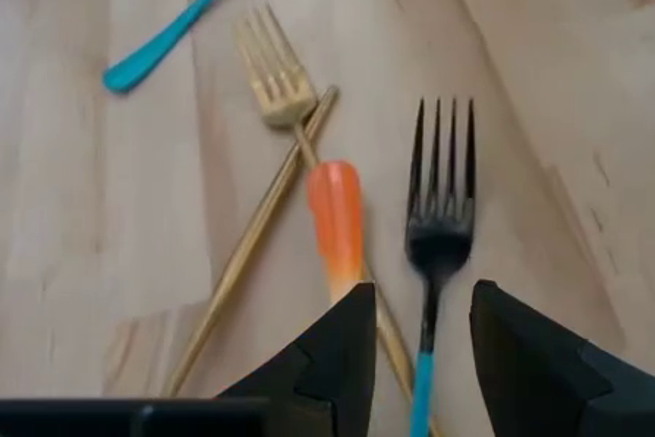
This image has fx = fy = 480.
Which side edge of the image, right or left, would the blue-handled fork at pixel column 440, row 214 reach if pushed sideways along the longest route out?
Left.
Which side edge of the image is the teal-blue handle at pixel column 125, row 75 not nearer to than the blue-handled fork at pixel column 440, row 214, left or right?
Right.
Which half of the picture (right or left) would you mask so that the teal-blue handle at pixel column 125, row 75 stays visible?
Right.
